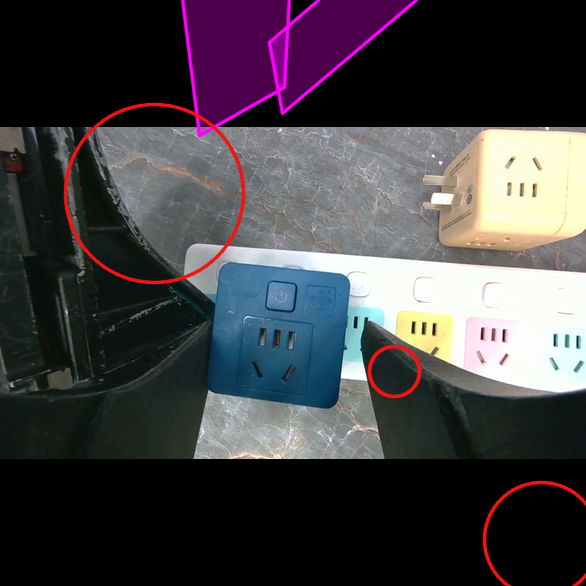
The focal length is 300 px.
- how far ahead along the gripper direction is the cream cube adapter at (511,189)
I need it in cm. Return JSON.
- {"answer_cm": 6.1}
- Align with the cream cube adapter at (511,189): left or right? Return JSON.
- {"answer": "right"}
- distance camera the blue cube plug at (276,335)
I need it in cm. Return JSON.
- {"answer_cm": 12.9}
